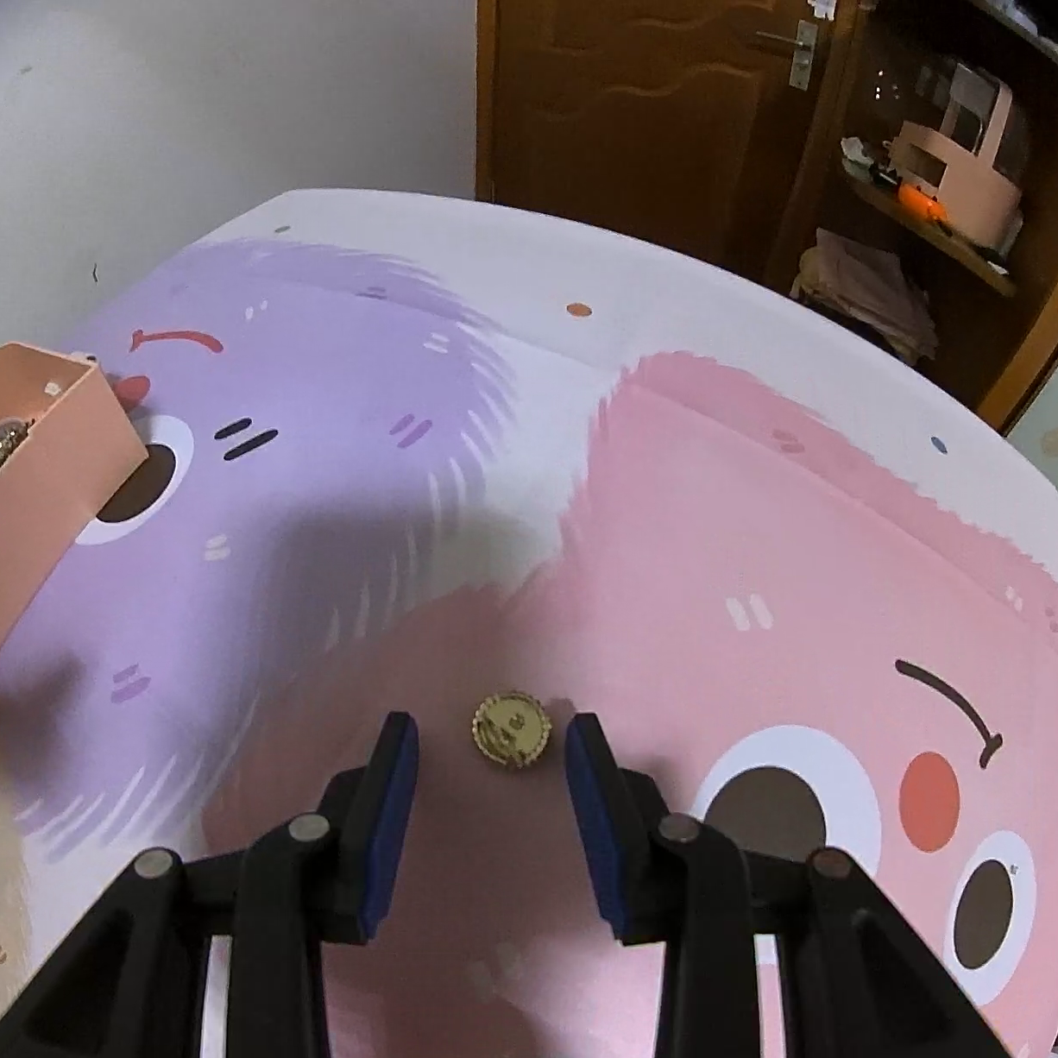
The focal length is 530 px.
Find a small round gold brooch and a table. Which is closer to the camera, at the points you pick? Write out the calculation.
Small round gold brooch: pixel (513, 727), depth ≈ 12.7 cm
Table: pixel (662, 273), depth ≈ 25.3 cm
Compare the depths: 12.7 < 25.3
Closer: small round gold brooch
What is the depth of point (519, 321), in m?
0.218
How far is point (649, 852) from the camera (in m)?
0.074
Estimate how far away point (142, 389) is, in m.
0.196
